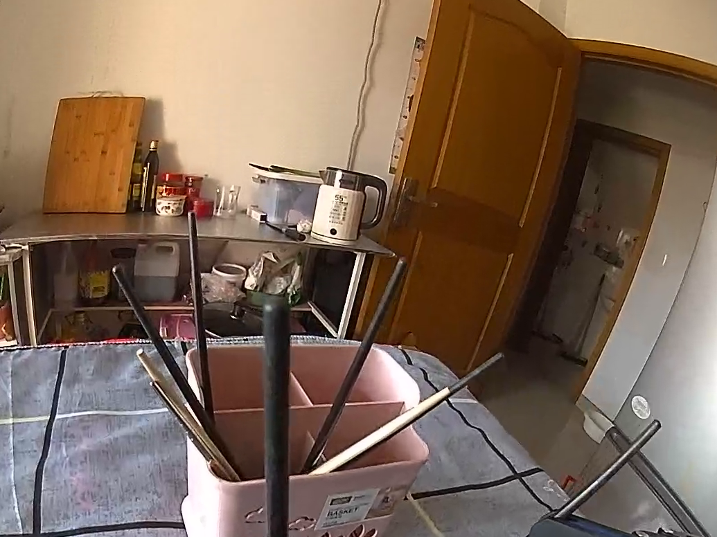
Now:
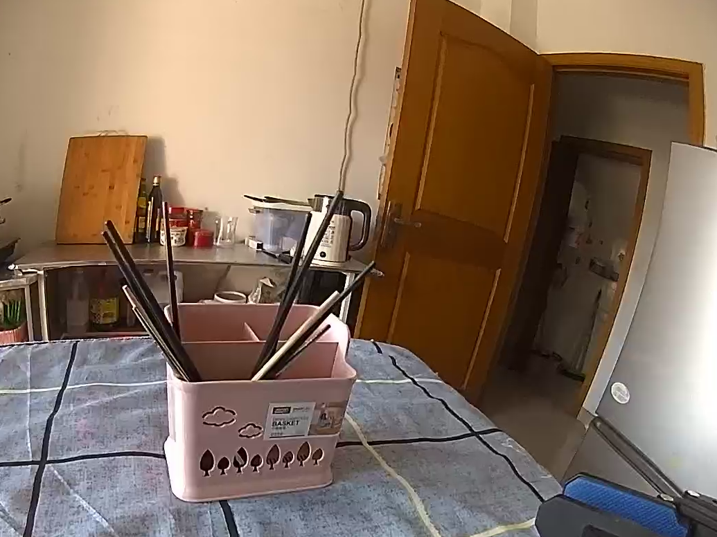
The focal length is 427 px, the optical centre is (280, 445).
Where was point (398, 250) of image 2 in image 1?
[411, 229]
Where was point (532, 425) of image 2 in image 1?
[532, 410]
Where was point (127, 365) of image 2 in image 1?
[127, 385]
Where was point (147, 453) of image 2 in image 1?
[163, 523]
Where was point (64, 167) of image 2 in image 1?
[54, 131]
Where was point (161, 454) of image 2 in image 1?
[180, 523]
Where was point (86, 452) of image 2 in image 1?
[87, 521]
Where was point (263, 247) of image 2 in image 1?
[267, 219]
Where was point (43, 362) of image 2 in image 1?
[26, 377]
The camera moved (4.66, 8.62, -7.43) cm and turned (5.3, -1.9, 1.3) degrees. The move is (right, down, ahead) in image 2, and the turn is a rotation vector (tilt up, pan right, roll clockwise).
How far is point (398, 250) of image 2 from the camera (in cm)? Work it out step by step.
In image 1: (411, 229)
Lens distortion: too large to triangulate
Estimated depth ≈ 145.4 cm
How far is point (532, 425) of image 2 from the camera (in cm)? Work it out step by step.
In image 1: (532, 410)
Lens distortion: too large to triangulate
Estimated depth ≈ 226.6 cm
